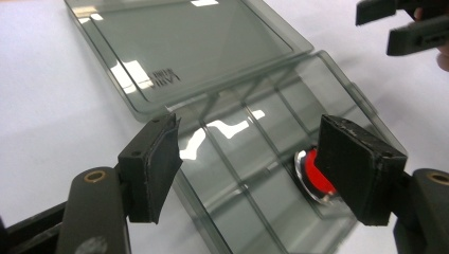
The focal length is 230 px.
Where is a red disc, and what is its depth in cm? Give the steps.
Location: (317, 181)
Opposite edges: (307, 154), (326, 193)
Apparent size = √((326 - 307)² + (193 - 154)²) = 43 px
True size ≈ 3.7 cm
Depth = focal length · true size / apparent size = 230 · 3.7 / 43 = 19.8 cm
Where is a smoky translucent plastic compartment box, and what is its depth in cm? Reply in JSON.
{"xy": [207, 60], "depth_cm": 23.0}
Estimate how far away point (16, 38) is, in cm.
17.0
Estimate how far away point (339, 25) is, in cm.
35.8
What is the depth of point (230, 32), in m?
0.26
